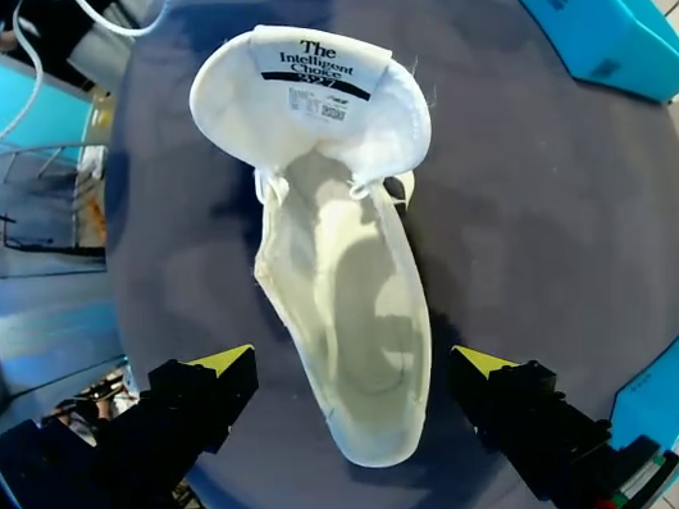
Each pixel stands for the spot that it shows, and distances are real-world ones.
<question>If I drew a straight line from point (557, 186) to point (142, 317), how long would it be? Use a full sentence.</question>
<answer>Point (557, 186) and point (142, 317) sit about 18.7 inches from each other.</answer>
<question>Can you measure point (566, 191) to point (320, 416)? Use a full sentence.</question>
<answer>Point (566, 191) and point (320, 416) are 12.9 inches apart.</answer>
<question>Estimate the camera's range to point (520, 73). Use a full sentence.</question>
<answer>The z-distance from the camera to point (520, 73) is 7.6 inches.</answer>
<question>What's the depth to point (482, 282)? Use a full sentence.</question>
<answer>In this image, the depth of point (482, 282) is roughly 8.1 inches.</answer>
<question>Find the real distance, not the image one, between point (520, 73) and point (255, 341). Use a full sentence.</question>
<answer>The straight-line distance between point (520, 73) and point (255, 341) is 15.4 inches.</answer>
<question>Tell me how far into the scene point (320, 416) sits, measured from the camera. Use a full sentence.</question>
<answer>In this image, the depth of point (320, 416) is roughly 8.9 inches.</answer>
<question>Point (142, 317) or point (566, 191): which one is nearer the camera? Use a full sentence.</question>
<answer>Of point (142, 317) and point (566, 191), the camera is closer to point (566, 191).</answer>
